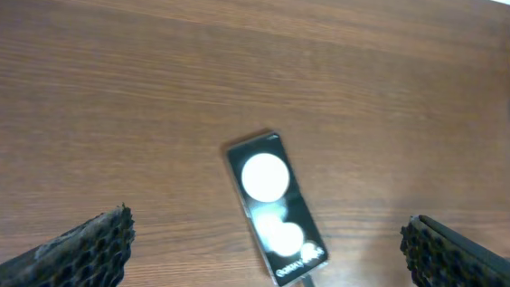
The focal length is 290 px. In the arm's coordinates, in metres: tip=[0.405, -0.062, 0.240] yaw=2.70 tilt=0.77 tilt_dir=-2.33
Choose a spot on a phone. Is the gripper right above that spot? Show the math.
Phone: pixel (293, 249)
Where the gripper would land: (207, 209)
Gap right in the image ≈ 0.097 m
Gap up in the image ≈ -0.042 m
Image right, in the arm's axes = (cos(yaw), sin(yaw)) = (cos(2.70), sin(2.70)) = (-0.904, 0.427)
Image up, in the arm's axes = (-sin(yaw), cos(yaw)) = (-0.427, -0.904)
Move = gap right * image right + gap up * image up = 0.097 * (-0.904, 0.427) + (-0.042) * (-0.427, -0.904) = (-0.070, 0.079) m
Goal = tip + move = (0.405, -0.062) + (-0.070, 0.079) = (0.335, 0.017) m
Length of the move = sqrt((-0.070)^2 + 0.079^2) = 0.106 m
Lined up (within 0.02 m)? 0.106 >= 0.02, so no
